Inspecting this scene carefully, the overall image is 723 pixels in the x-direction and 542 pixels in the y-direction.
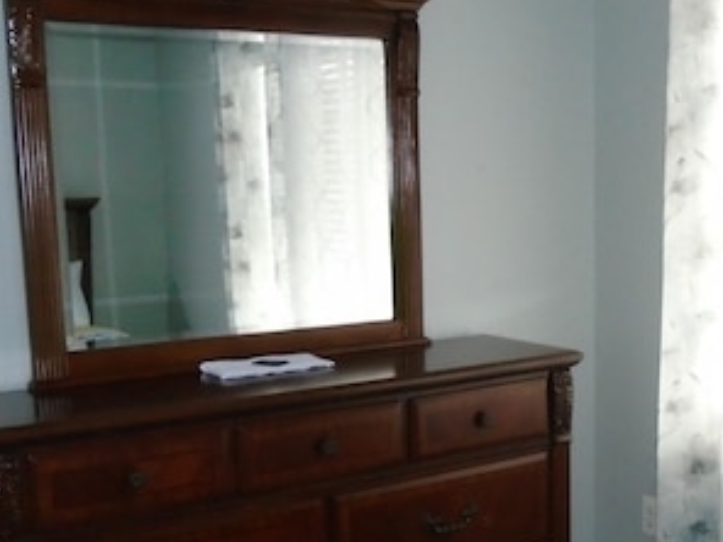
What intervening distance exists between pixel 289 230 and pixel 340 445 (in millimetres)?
680

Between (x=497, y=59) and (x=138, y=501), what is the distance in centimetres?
182

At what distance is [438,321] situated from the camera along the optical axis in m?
3.53

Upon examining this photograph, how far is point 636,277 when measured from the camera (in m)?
3.68

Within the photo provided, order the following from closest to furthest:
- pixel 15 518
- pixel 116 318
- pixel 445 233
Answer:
pixel 15 518 → pixel 116 318 → pixel 445 233

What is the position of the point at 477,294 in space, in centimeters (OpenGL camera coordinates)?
(37, -7, -361)

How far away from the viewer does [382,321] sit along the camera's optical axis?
3.34 metres

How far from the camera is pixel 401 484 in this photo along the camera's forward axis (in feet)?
9.48

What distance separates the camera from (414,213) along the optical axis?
11.1 ft

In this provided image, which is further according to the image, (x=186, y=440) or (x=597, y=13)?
(x=597, y=13)

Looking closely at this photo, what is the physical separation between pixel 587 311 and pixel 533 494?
91 cm

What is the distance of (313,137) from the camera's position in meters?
3.23

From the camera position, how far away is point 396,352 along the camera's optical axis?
10.6 feet

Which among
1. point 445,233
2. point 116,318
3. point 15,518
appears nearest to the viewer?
point 15,518

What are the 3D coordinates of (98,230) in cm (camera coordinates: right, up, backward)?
(-64, 9, -293)

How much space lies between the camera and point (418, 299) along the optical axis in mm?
3407

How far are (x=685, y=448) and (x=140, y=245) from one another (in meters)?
1.70

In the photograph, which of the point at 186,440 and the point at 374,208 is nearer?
the point at 186,440

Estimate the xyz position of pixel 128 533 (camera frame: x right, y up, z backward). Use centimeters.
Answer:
(-51, -58, -253)

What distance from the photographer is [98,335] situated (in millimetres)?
2920

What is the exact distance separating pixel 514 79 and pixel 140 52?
48.3 inches

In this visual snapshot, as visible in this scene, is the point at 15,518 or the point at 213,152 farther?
the point at 213,152

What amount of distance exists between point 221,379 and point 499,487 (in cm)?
82
